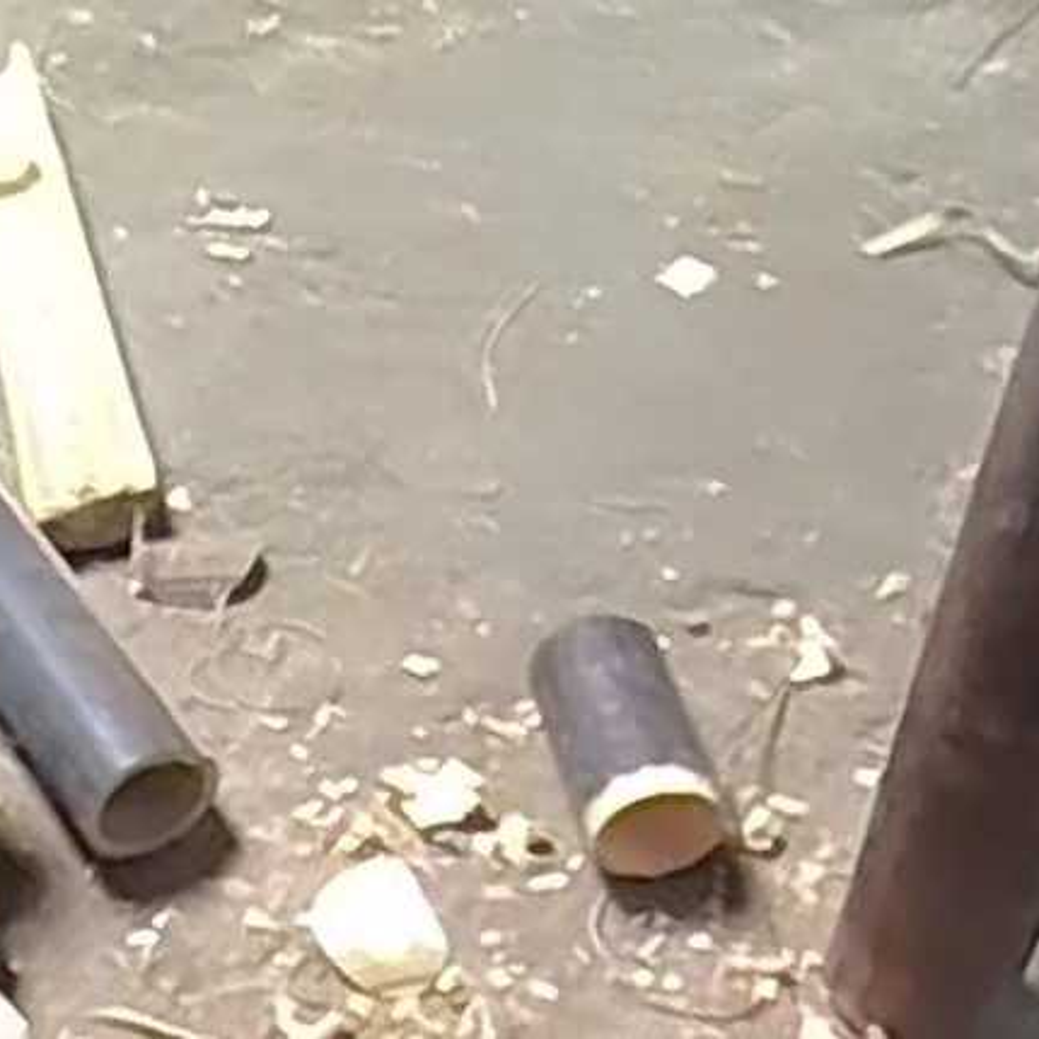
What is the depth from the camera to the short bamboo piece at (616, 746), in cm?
82.4
